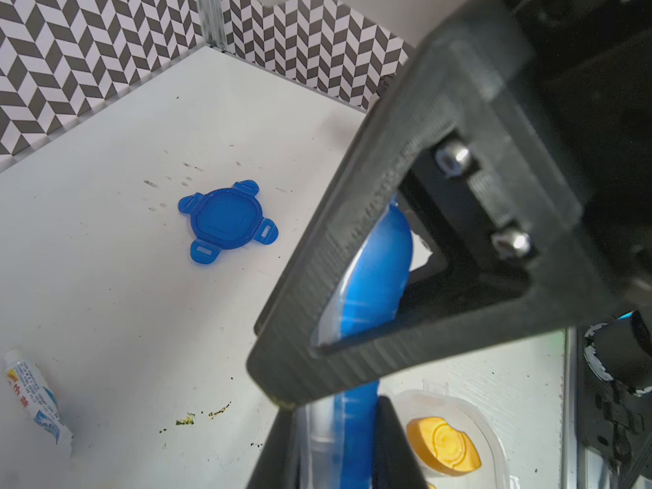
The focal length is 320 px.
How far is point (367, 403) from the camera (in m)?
0.086
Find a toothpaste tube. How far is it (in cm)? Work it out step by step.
Pixel: (28, 382)
Opposite edges: (9, 352), (69, 454)
Size in pixels = √((69 - 9)² + (454 - 352)²) = 118 px
Physical size ≈ 10.9 cm
Distance from the camera = focal length × physical size / size in pixels = 320 × 10.9 / 118 = 29.6 cm
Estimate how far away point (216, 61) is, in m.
0.586
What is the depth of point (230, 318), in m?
0.333
